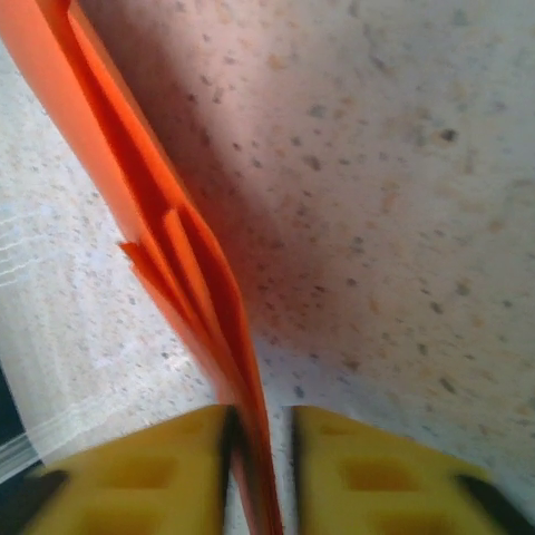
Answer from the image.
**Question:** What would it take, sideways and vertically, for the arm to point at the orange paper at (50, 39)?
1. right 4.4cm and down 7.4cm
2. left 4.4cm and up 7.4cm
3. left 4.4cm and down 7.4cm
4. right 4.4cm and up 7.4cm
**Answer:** 2. left 4.4cm and up 7.4cm

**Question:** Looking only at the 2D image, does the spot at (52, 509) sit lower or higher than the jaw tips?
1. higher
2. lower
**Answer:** 2. lower

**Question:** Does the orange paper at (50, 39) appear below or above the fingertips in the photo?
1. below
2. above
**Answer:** 2. above

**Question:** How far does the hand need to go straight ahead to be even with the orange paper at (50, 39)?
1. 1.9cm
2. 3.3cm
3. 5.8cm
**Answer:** 2. 3.3cm

